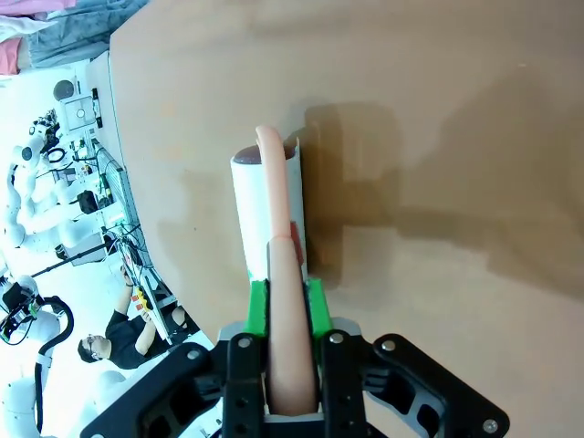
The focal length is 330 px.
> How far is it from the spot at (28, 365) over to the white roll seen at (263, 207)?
0.920 m
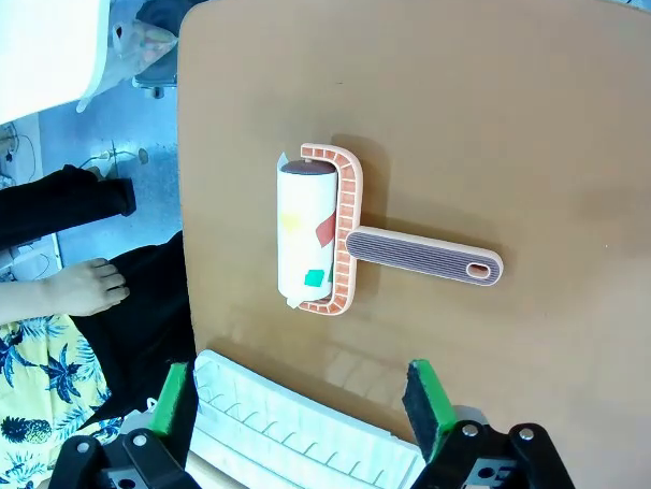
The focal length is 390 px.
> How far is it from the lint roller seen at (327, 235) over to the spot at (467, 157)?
0.113 m
